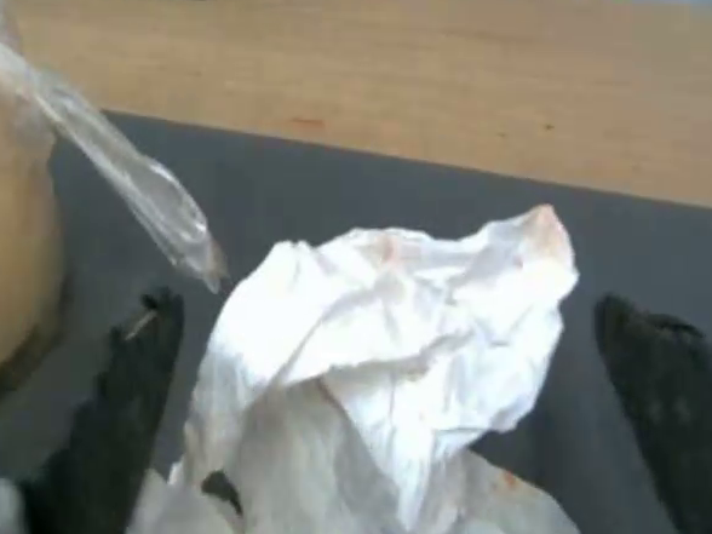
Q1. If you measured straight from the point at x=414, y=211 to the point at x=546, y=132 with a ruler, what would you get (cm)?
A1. 10.2

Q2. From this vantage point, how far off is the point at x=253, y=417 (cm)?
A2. 11.1

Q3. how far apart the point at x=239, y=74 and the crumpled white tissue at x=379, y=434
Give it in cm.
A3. 22.1

